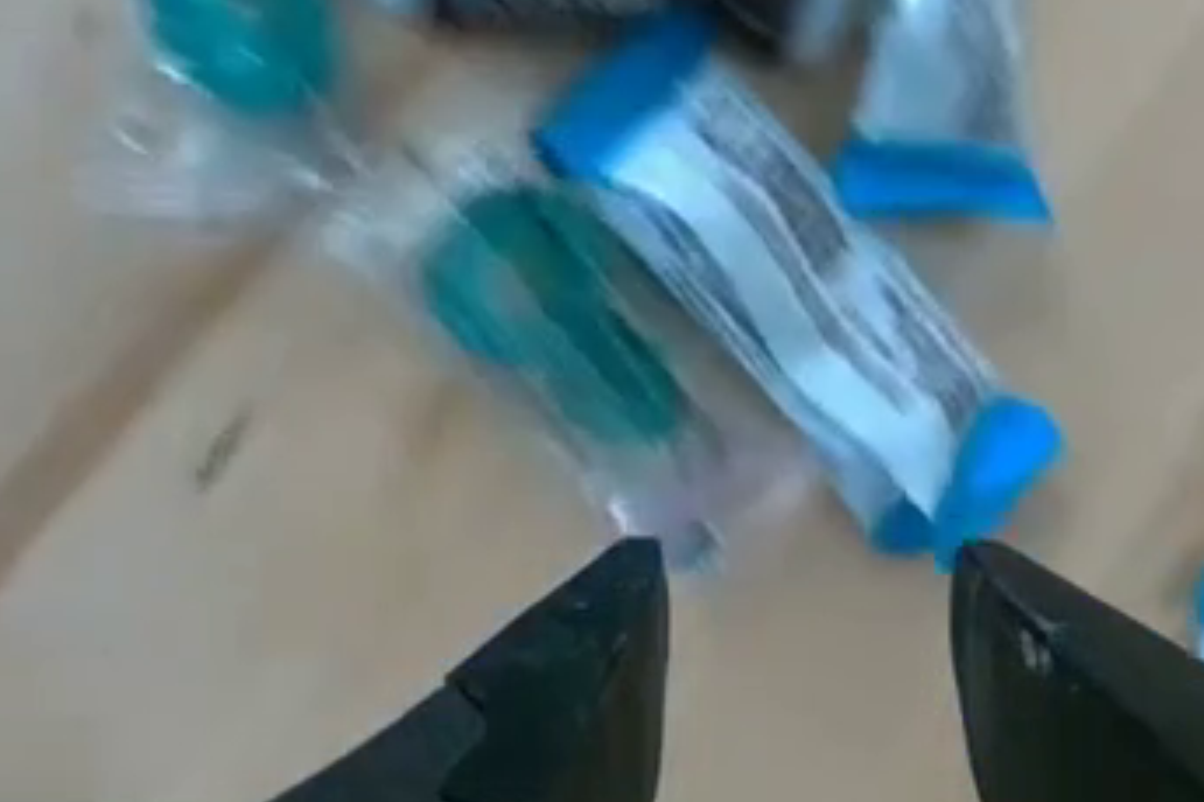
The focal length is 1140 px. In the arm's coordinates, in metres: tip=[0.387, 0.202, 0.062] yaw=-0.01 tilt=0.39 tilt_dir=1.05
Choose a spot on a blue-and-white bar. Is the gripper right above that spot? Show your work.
Blue-and-white bar: pixel (796, 306)
Going straight down, the gripper lands at: (696, 521)
Error right in the image: about 0.012 m
Error up in the image: about 0.032 m
Image right, in the arm's axes = (cos(yaw), sin(yaw)) = (cos(-0.01), sin(-0.01)) = (1.000, -0.010)
Image up, in the arm's axes = (-sin(yaw), cos(yaw)) = (0.010, 1.000)
Move = error right * image right + error up * image up = 0.012 * (1.000, -0.010) + 0.032 * (0.010, 1.000) = (0.012, 0.032) m
Target = tip + move = (0.387, 0.202) + (0.012, 0.032) = (0.399, 0.234) m
Distance to move = sqrt(0.012^2 + 0.032^2) = 0.034 m
Lined up (within 0.02 m)? 0.034 >= 0.02, so no
